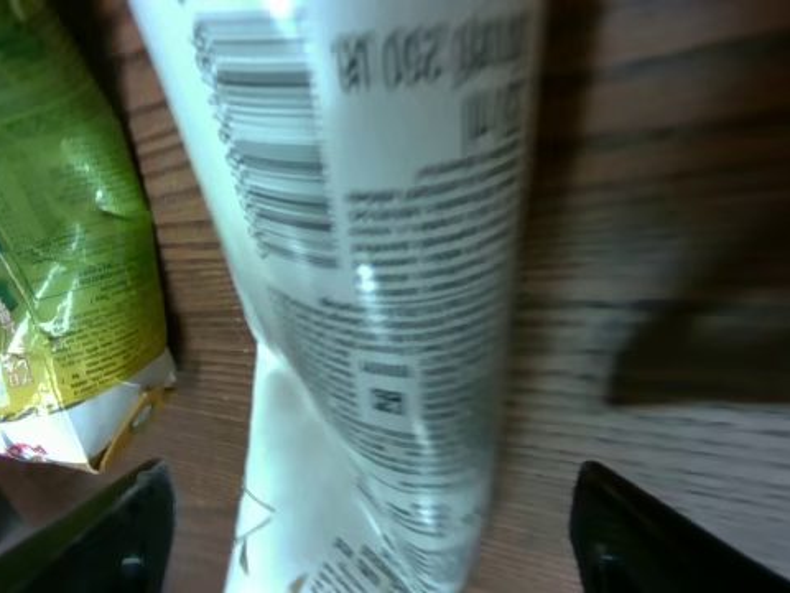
[request] Subtracting the camera distance of the green packet at (7, 323) from that of the white packet at (351, 101), is the result positive or negative?
1) positive 2) negative
[reply] 2)
[request] In a left-right mirrored copy of the photo, which side of the white packet at (351, 101) is the green packet at (7, 323) on, left or right?
1) right 2) left
[reply] 1)
[request] Counting the white packet at (351, 101) and the green packet at (7, 323), how many lie further right in the image than the green packet at (7, 323): one or none?
1) one 2) none
[reply] 1)
